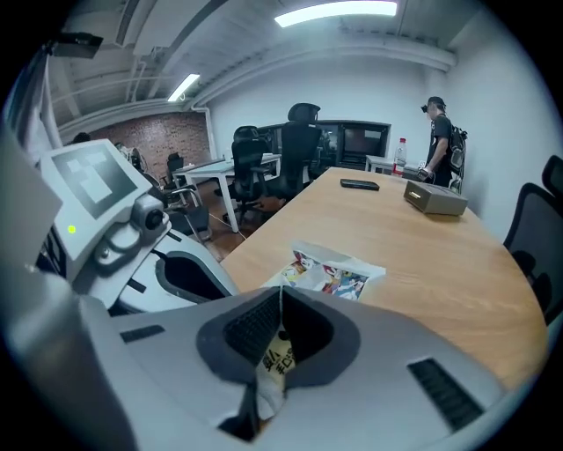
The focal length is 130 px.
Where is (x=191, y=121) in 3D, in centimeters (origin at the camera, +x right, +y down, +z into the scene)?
(-274.8, -309.0, 299.0)

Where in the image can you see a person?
[440,122]

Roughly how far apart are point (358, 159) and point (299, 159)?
7.780 feet

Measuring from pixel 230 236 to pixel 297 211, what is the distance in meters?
1.408

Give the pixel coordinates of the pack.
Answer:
[334, 275]

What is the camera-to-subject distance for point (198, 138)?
3.377 meters

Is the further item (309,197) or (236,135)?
(236,135)

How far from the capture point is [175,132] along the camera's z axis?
9.070 ft

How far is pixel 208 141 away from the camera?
3.656 metres

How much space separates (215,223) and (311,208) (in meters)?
1.843

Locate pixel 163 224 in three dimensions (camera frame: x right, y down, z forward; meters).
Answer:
(-0.113, 0.001, 0.102)

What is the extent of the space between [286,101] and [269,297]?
340.9 cm

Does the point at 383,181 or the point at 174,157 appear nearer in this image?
the point at 383,181

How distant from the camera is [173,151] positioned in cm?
293.4

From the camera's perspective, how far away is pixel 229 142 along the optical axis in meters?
3.453

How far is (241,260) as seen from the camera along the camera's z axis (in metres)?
0.209

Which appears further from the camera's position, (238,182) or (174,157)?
(174,157)

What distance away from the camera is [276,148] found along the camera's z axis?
3.095m

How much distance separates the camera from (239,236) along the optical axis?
154.7 cm
